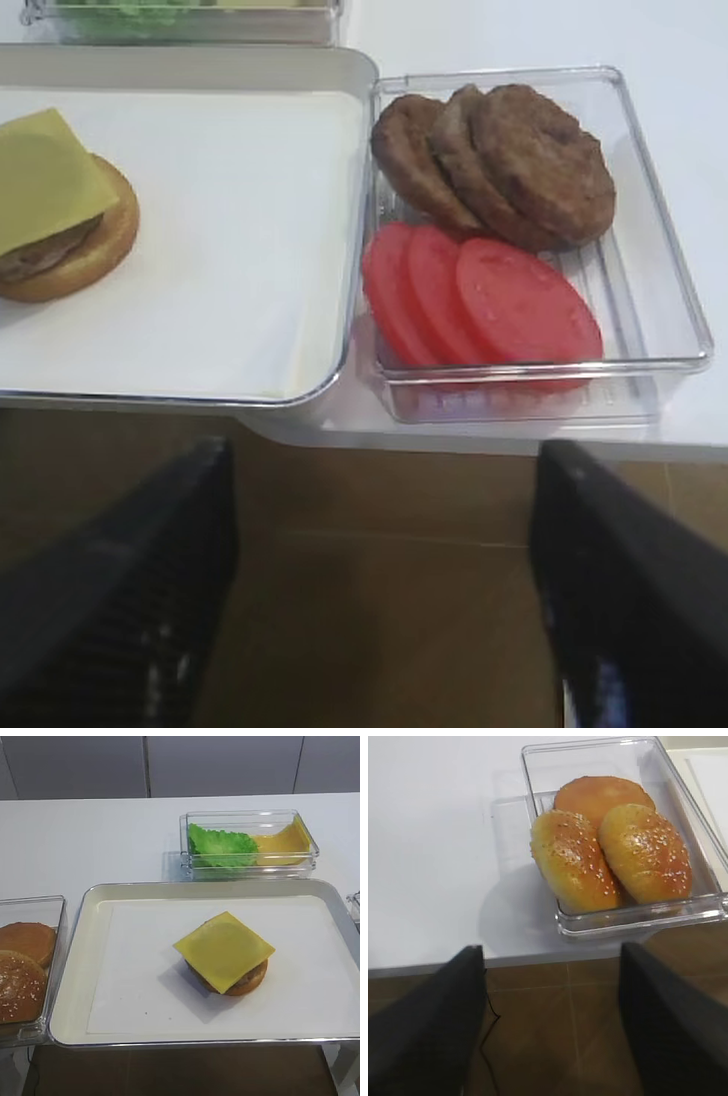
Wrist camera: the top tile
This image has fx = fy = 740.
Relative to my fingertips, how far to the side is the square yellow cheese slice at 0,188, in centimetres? About 18.6 centimetres to the left, I think.
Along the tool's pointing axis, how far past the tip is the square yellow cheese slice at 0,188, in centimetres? About 26.1 centimetres along the axis.
